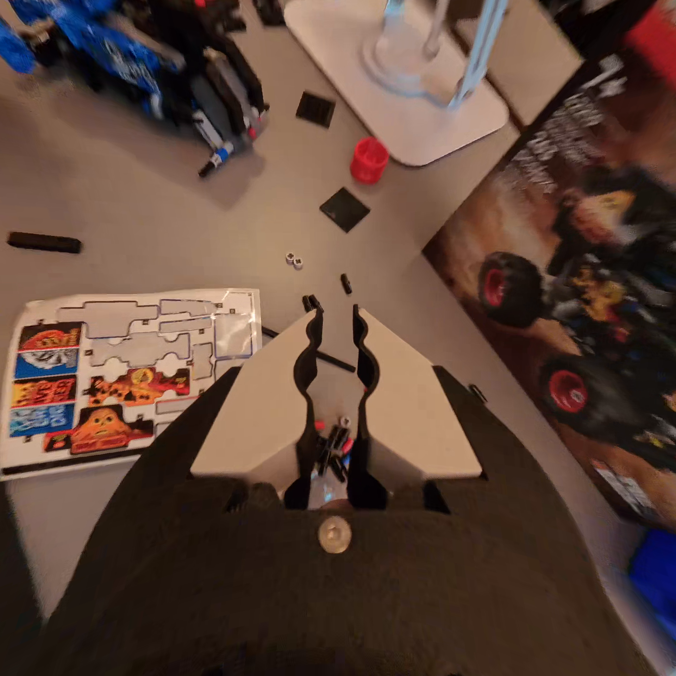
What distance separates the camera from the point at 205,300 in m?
0.201

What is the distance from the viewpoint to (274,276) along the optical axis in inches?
8.66

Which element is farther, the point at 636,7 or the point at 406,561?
the point at 636,7

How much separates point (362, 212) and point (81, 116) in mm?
232

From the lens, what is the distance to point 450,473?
64mm

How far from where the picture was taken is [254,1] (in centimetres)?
28.7

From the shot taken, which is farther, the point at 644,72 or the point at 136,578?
the point at 644,72

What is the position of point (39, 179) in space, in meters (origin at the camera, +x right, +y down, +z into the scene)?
(-0.214, -0.114, 0.203)

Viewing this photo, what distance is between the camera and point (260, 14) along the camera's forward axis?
11.09 inches

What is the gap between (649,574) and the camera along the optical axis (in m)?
0.199

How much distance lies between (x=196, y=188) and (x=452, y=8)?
406 millimetres

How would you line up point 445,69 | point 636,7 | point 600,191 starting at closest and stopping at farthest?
1. point 636,7
2. point 600,191
3. point 445,69

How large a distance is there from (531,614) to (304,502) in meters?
0.164

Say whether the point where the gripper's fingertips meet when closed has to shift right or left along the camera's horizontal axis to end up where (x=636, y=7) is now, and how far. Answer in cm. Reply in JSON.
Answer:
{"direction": "right", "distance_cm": 10.4}

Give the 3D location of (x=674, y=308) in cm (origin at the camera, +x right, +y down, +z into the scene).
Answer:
(15.4, -1.3, 13.0)

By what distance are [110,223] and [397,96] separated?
0.958 feet

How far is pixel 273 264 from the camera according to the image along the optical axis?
22.2cm

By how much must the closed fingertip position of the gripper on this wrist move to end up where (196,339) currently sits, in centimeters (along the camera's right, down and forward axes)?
(-9.6, 1.6, 4.0)

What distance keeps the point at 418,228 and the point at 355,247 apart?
0.065 meters

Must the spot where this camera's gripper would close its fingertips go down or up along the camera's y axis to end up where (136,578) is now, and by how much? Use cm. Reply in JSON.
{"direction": "down", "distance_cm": 5.2}

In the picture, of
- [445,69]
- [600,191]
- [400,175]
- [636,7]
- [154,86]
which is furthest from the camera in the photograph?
[445,69]

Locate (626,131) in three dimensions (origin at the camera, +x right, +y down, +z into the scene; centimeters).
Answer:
(11.7, -8.4, 11.5)

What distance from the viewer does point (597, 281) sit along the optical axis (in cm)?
15.0

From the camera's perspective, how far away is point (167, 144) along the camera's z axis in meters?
0.230

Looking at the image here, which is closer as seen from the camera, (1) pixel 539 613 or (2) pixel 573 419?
(1) pixel 539 613

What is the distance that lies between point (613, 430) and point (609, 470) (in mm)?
42

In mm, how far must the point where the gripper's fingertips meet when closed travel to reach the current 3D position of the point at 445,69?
342
